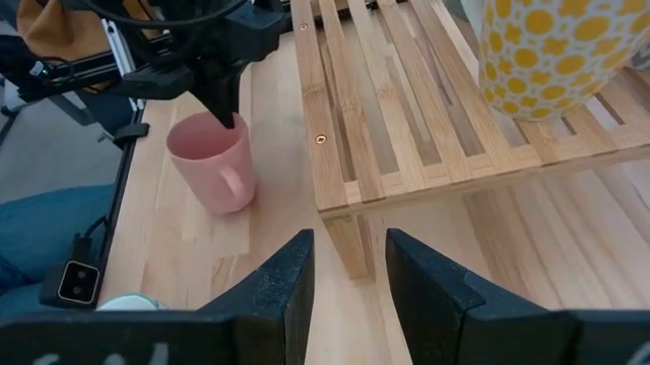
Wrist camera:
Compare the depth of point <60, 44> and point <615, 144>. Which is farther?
Point <60, 44>
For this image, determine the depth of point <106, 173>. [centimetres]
163.7 centimeters
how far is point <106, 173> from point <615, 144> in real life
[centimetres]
192.1 centimeters
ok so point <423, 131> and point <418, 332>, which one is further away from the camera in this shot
Point <423, 131>
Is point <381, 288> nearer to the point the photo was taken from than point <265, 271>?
No
